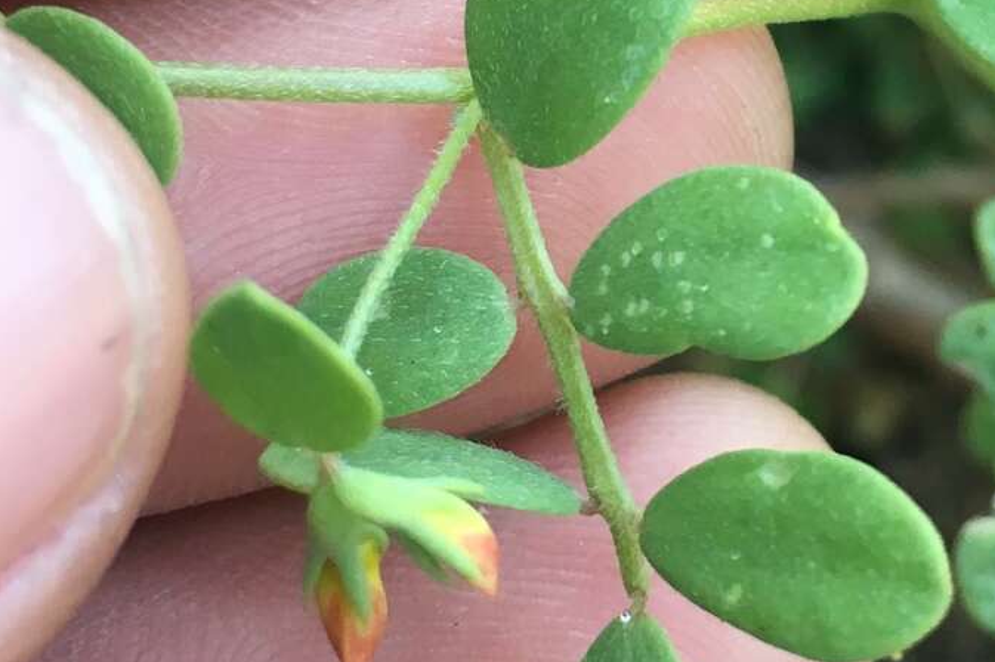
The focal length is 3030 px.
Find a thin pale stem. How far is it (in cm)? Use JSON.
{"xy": [569, 359], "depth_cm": 9.8}
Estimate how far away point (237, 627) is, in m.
0.136
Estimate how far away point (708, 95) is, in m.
0.135
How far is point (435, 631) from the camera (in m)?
0.130
